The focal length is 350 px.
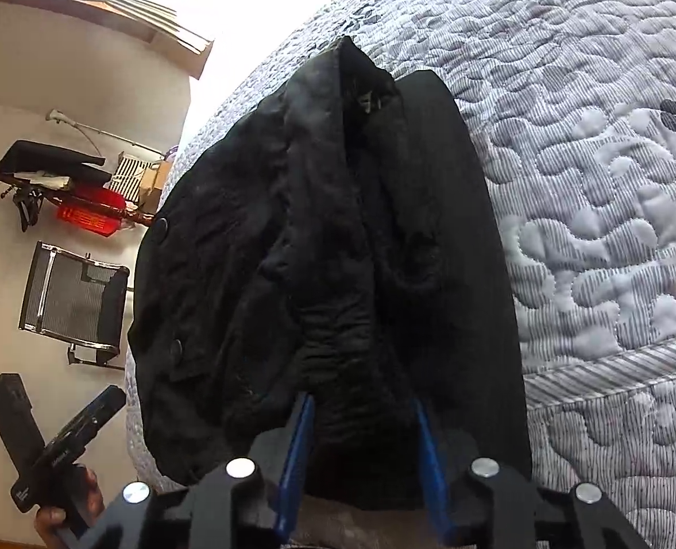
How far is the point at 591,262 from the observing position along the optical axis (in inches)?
4.79

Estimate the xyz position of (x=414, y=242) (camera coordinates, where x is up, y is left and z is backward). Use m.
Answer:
(0.012, -0.029, -0.131)

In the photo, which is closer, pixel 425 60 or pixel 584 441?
pixel 584 441

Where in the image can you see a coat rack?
[54,198]

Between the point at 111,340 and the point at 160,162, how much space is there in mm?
1490

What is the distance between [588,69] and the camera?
0.419 ft

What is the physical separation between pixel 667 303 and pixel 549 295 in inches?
2.18

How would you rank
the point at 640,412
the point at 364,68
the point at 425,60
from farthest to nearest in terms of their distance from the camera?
the point at 425,60 > the point at 364,68 > the point at 640,412

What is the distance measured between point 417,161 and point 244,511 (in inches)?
5.35

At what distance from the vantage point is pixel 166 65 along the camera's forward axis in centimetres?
177.6

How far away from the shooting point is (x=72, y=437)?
0.618 feet

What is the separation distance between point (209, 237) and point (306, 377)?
0.329ft

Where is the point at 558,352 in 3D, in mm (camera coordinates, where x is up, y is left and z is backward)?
(-31, -94, -126)

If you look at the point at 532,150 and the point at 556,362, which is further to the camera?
the point at 532,150

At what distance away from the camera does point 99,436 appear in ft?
5.01

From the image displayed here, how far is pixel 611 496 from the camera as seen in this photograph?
0.09 m

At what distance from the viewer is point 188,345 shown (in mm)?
185

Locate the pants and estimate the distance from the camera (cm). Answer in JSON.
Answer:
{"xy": [327, 261], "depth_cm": 11.8}

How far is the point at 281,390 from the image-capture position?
0.413ft

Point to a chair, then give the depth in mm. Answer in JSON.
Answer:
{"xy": [73, 297], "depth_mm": 1451}
